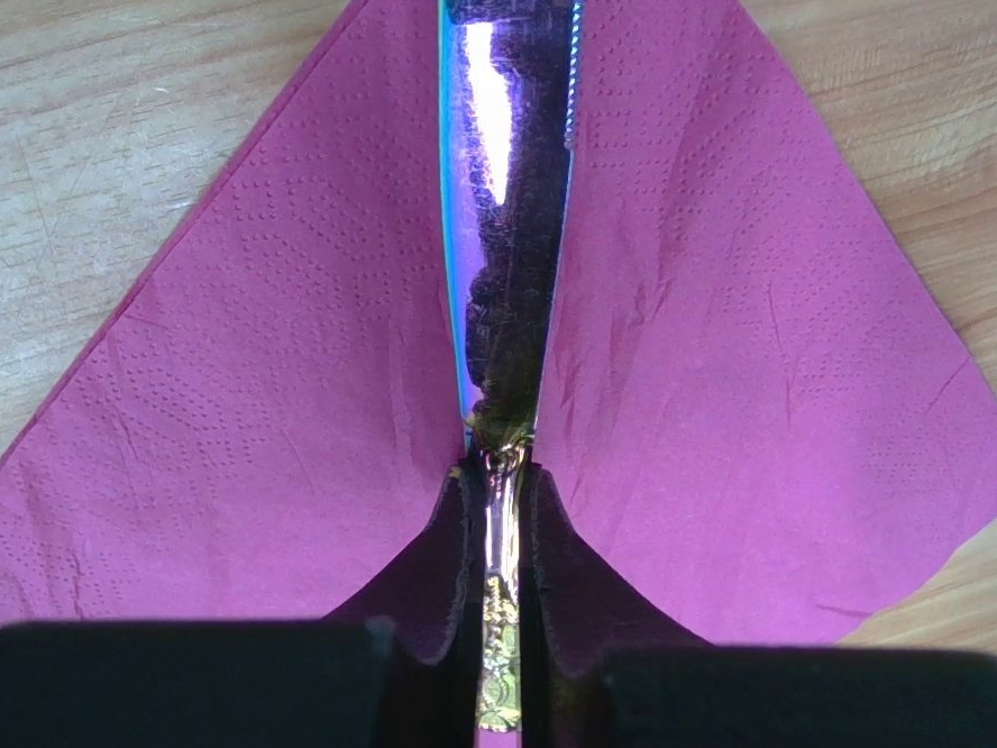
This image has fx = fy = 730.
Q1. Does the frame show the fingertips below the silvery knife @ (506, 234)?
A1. Yes.

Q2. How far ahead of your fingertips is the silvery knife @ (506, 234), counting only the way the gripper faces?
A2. Something like 1.3 centimetres.

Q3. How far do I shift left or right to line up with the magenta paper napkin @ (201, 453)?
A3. 6.0 centimetres left.

